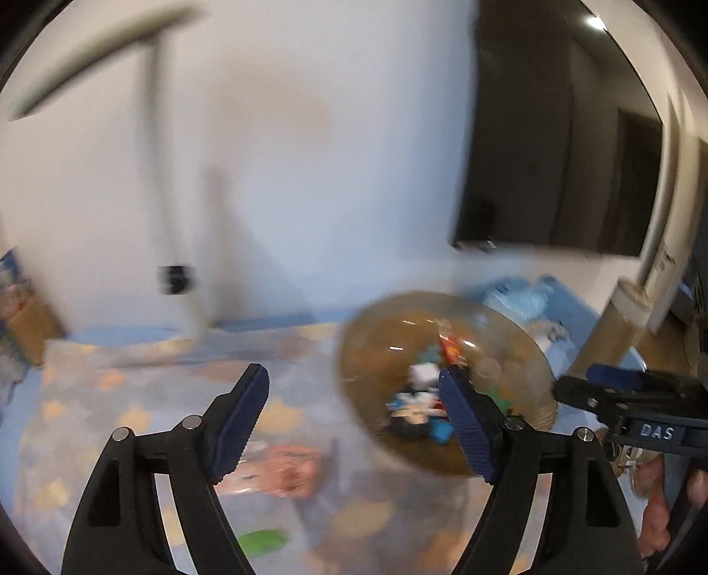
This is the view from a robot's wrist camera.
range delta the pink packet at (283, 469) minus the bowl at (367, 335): -0.117 metres
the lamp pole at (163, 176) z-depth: 0.267 metres
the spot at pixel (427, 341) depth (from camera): 0.369 metres
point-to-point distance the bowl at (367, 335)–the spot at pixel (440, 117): 0.323 metres
